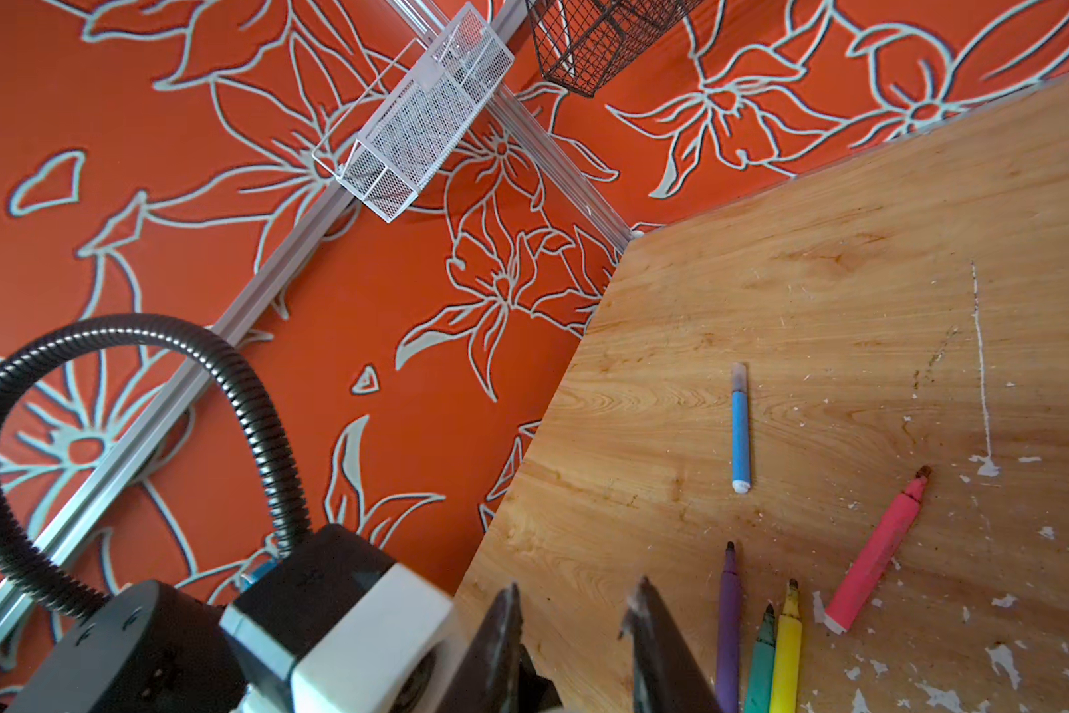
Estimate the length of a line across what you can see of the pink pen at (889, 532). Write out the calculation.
Physical size: about 12.4 cm
Edges: (831, 630), (928, 467)
Size in the image = sqrt((928 - 831)^2 + (630 - 467)^2) = 190 px
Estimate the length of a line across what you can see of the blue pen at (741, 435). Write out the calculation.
Physical size: about 13.6 cm
Edges: (741, 363), (741, 493)
Size in the image = 493 - 363 = 130 px
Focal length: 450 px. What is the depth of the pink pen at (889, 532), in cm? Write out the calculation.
Depth = focal length * physical size / size in the image = 450 * 12.4 / 190 = 29.4 cm
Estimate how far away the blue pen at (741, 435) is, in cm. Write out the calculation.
Depth = focal length * physical size / size in the image = 450 * 13.6 / 130 = 47.1 cm
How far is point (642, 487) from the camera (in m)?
0.501
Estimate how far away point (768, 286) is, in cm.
53.1
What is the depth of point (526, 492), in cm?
66.1
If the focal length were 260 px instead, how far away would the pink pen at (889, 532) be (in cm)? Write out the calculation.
Depth = focal length * physical size / size in the image = 260 * 12.4 / 190 = 17.0 cm
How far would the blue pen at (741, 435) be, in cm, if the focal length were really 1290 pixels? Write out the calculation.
Depth = focal length * physical size / size in the image = 1290 * 13.6 / 130 = 135.0 cm
